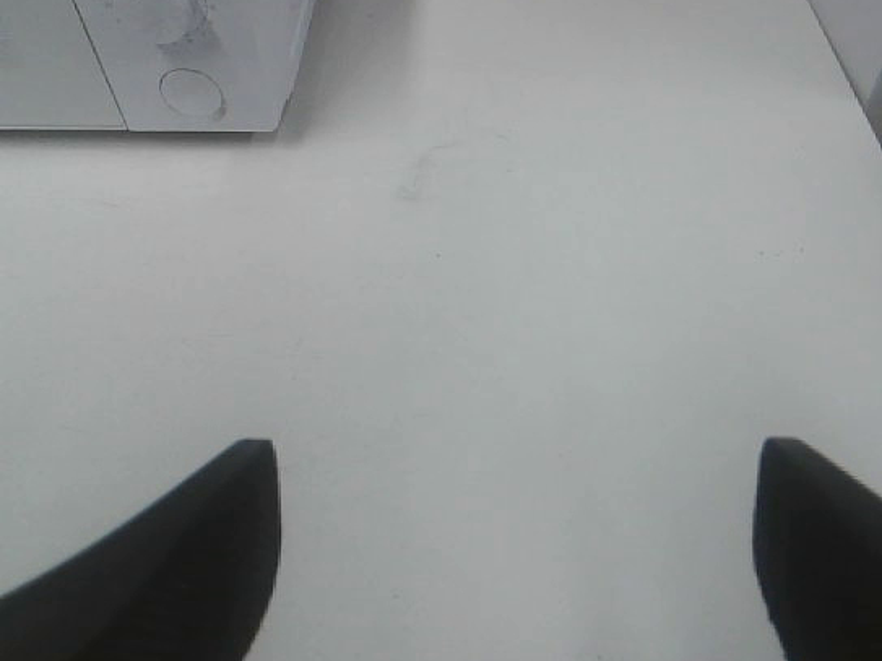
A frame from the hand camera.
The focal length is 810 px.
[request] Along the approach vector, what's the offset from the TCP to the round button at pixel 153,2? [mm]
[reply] Still 352 mm.
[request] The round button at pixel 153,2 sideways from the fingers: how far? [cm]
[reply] Estimate: 18.4 cm to the left.
